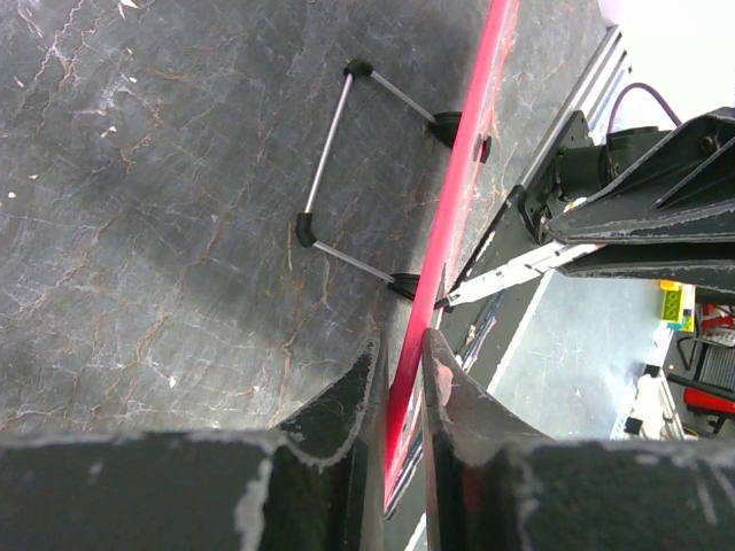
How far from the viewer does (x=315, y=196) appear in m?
0.38

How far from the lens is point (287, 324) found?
36.9cm

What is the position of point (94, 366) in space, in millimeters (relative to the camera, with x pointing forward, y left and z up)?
(290, 152, -51)

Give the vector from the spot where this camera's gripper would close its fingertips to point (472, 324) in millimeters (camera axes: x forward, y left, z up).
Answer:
(364, -99, -32)

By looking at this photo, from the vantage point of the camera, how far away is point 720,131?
181mm

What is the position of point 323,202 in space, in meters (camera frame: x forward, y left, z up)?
(0.385, 0.033, 0.056)

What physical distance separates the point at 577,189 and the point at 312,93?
0.36 m

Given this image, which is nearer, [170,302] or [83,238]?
[83,238]

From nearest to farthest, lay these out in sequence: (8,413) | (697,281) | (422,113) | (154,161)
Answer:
(697,281) < (8,413) < (154,161) < (422,113)

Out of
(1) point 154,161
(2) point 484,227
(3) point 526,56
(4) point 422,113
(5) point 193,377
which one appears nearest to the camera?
(1) point 154,161

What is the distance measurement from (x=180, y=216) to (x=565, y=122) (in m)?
0.51

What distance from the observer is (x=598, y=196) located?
19.3 cm

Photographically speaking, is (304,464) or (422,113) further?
(422,113)

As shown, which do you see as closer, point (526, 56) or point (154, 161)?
point (154, 161)

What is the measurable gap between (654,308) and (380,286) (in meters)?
0.69

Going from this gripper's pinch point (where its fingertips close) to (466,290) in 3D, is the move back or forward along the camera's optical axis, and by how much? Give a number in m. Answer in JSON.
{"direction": "forward", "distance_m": 0.045}

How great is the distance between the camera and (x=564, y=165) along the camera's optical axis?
58.5cm

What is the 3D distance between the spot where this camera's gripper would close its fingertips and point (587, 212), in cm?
9.7

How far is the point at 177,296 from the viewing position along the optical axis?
317 mm

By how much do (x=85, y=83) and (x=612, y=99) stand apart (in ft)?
2.31

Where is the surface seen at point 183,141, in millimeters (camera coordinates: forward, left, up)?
(315, 112, 82)

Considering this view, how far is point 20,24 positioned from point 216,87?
100 millimetres

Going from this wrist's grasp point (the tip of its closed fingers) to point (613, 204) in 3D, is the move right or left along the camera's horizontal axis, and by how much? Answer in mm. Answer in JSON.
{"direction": "right", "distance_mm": 86}

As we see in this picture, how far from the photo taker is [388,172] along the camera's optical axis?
42.8cm

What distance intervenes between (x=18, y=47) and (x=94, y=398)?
186 mm

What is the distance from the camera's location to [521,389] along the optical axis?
584mm

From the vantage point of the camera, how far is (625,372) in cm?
79.6
